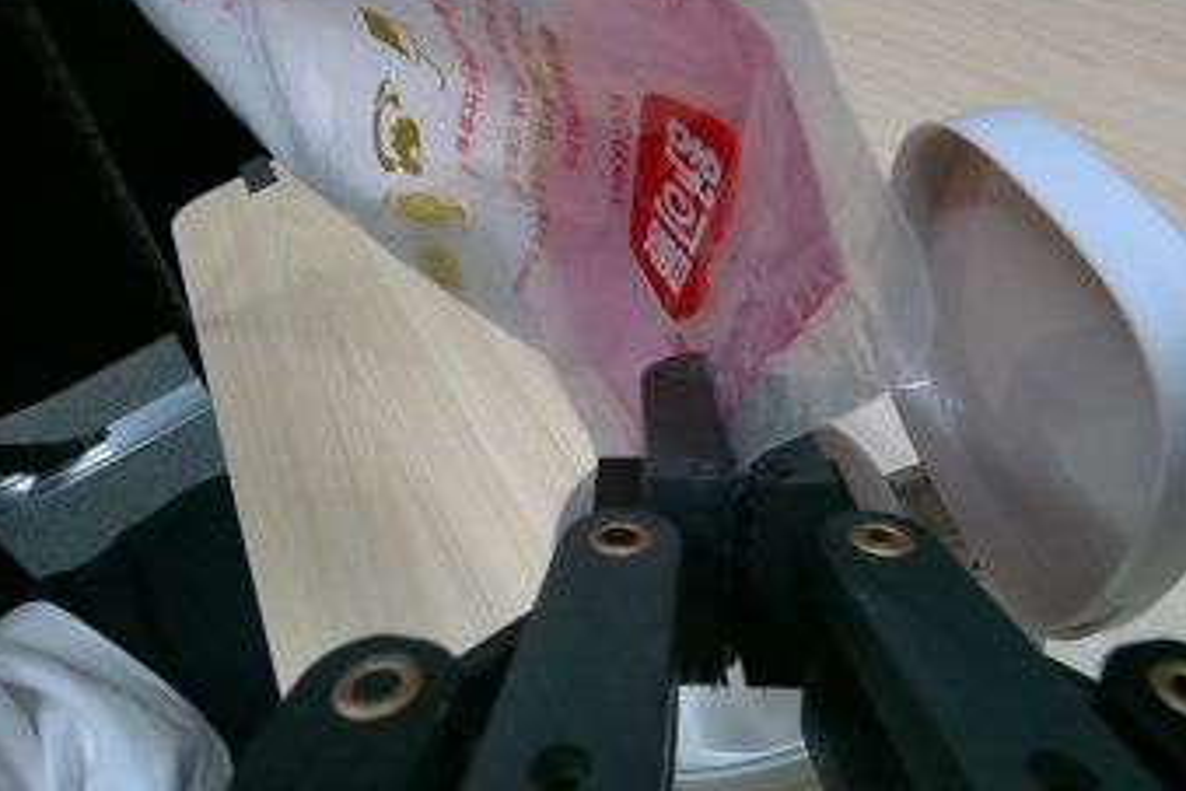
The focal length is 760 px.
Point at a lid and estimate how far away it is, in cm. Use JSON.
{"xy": [1079, 407], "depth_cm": 10.3}
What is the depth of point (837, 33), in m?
0.477
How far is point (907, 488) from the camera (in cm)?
15.5
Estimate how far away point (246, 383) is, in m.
0.389
